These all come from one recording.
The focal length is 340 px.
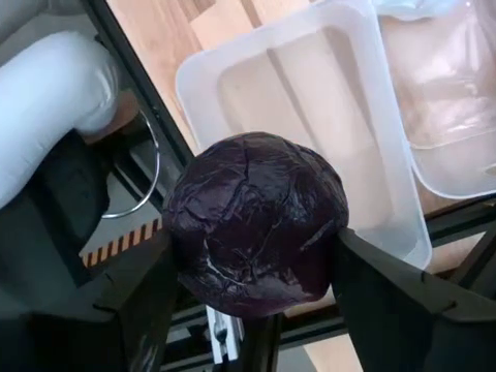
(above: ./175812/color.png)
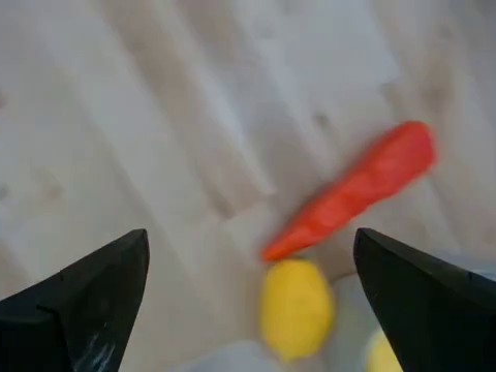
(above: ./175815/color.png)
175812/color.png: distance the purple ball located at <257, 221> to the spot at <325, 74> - 20.6 cm
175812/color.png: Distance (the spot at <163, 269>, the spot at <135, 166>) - 120.5 cm
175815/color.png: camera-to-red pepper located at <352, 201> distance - 23.2 cm
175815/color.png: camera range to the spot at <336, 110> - 25.6 cm
